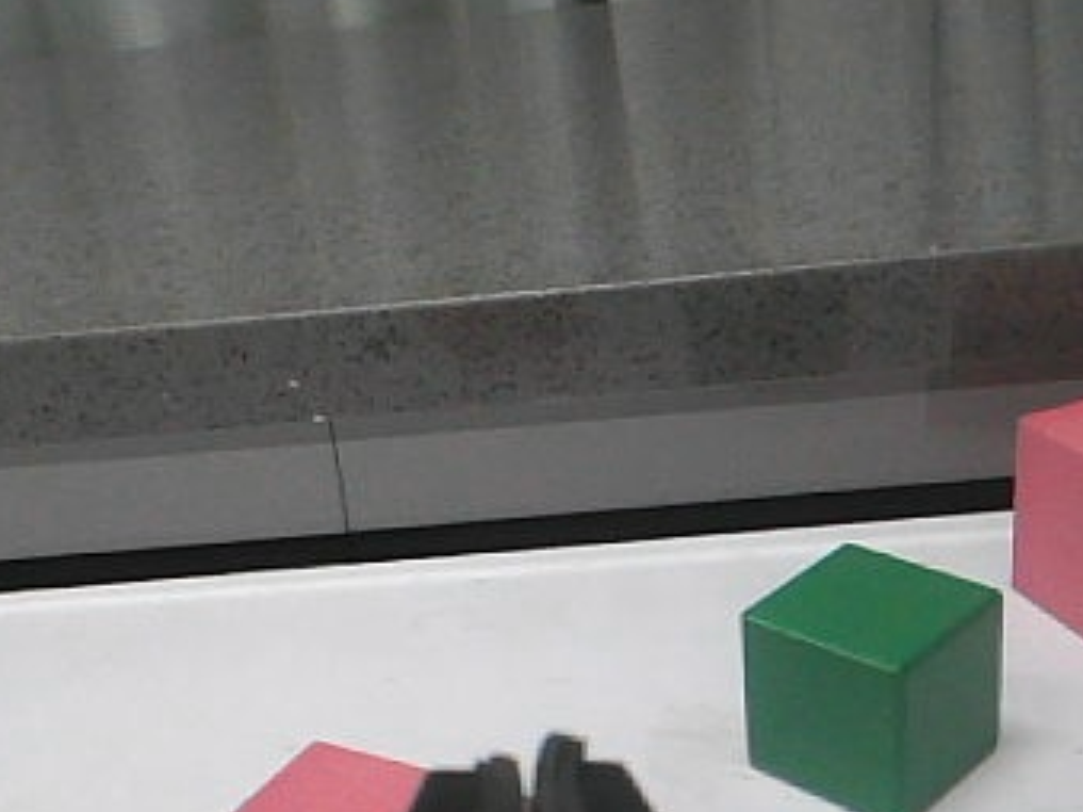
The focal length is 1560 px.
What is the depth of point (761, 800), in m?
0.420
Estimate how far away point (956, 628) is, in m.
0.395
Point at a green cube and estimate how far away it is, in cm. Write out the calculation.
Location: (873, 656)
Endpoints: (747, 683), (999, 690)
Span in the image = √((999 − 747)² + (690 − 683)²) = 252 px
Real span ≈ 6.6 cm
Distance = focal length × real span / span in the image = 1560 × 6.6 / 252 = 40.9 cm
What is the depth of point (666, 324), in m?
0.520
